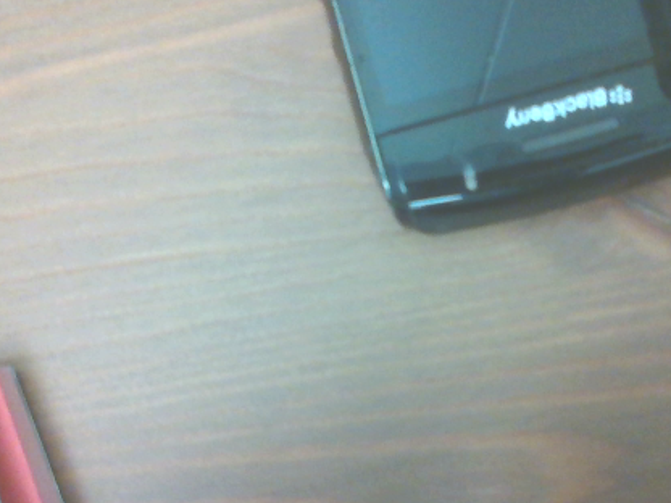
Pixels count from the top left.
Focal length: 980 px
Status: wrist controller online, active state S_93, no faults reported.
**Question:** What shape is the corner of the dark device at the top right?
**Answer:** Its corner is rounded.

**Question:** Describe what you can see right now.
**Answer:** I'm looking at a wood-grain surface with a dark BlackBerry phone partly in view at the top right, its logo upside down. At the bottom left, the edge of a red object with a greyish border pokes into view. The picture is a bit blurry, and most of the surface is empty.

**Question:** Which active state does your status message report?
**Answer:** S_93

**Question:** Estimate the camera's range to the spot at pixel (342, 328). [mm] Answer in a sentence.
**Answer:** The spot at pixel (342, 328) sits 178 mm from the camera.

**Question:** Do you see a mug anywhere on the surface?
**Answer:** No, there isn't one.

